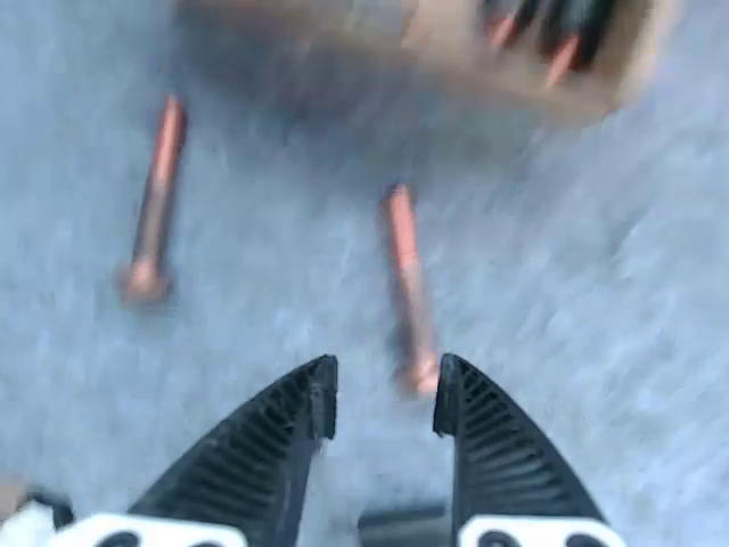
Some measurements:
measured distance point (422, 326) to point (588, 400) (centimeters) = 7
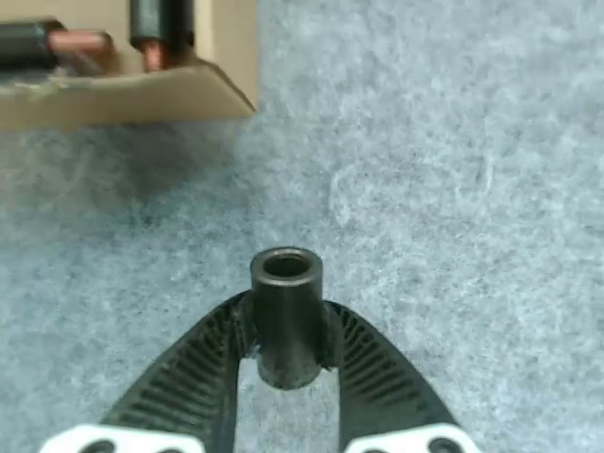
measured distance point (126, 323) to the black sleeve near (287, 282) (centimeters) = 10
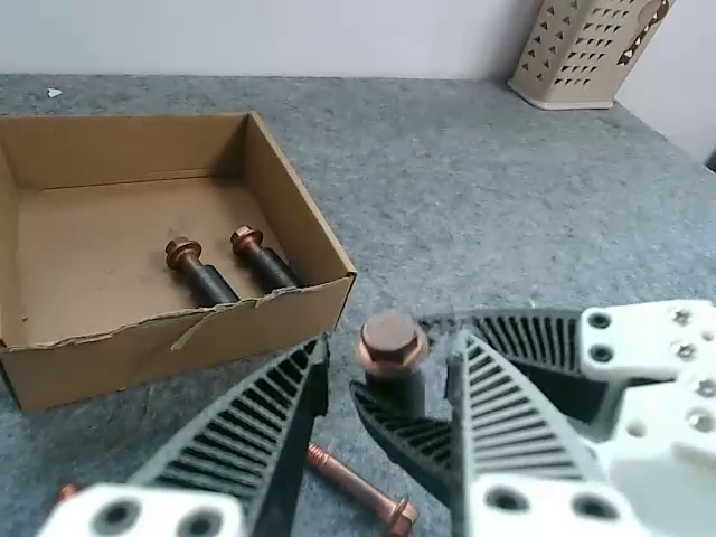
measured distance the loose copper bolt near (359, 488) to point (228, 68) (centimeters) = 40
